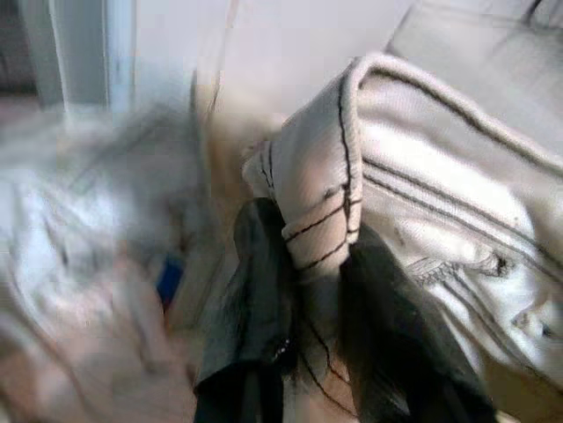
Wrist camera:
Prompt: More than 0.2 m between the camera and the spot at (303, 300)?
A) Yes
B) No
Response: B) No

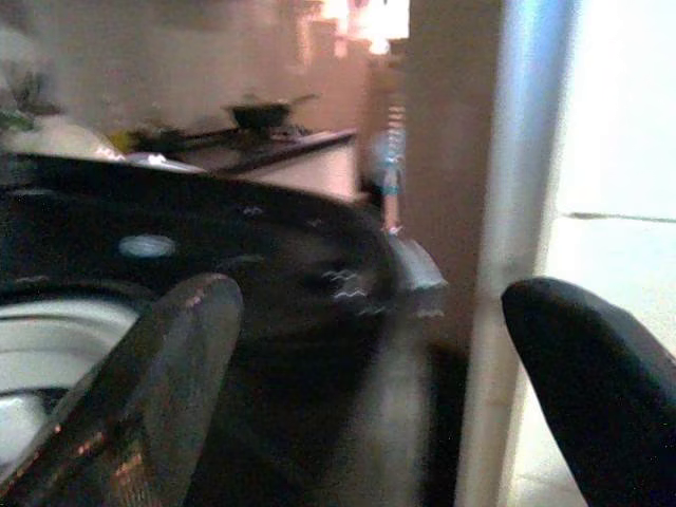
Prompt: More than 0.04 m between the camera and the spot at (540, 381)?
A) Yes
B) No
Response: A) Yes

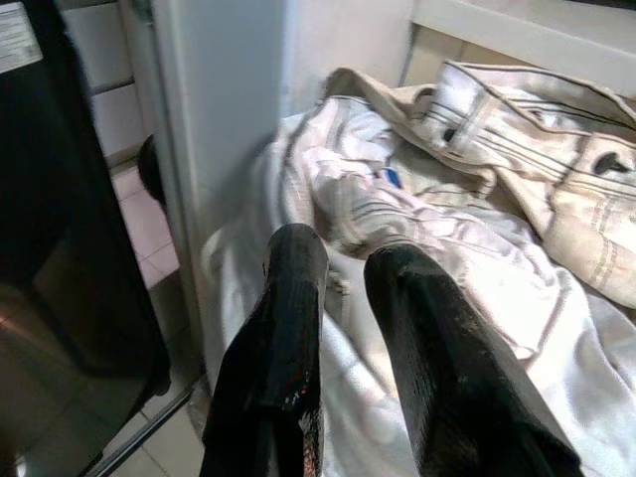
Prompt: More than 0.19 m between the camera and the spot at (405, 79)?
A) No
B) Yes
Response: B) Yes

